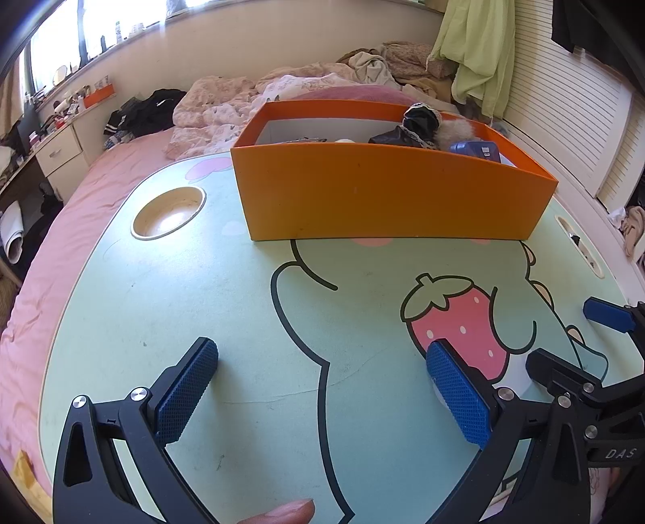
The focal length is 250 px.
<question>Order pixel (203, 415) and pixel (327, 182) by distance to the camera: which is closest? Tell me briefly.</question>
<answer>Pixel (203, 415).</answer>
<question>Any idea how far pixel (269, 410) is from pixel (327, 182), in millimeters? Tell me briefly.</question>
<answer>Around 117 mm, point to point.</answer>
<question>Under 310 mm from the camera, pixel (206, 190)? (Y/N)</question>
<answer>Y</answer>
<question>Depth-wise, which is further back, pixel (334, 425) or pixel (344, 91)? Tell me briefly.</question>
<answer>I think pixel (344, 91).</answer>
<question>Is pixel (371, 67) nearer the camera than pixel (269, 410), or is it the reverse? Tell me briefly.</question>
<answer>Pixel (269, 410), I think.</answer>
<question>Compute the norm of the vector from pixel (371, 67) to pixel (203, 415). Give it in millimeters. Tell me briefly.</question>
<answer>Just about 1226 mm.</answer>
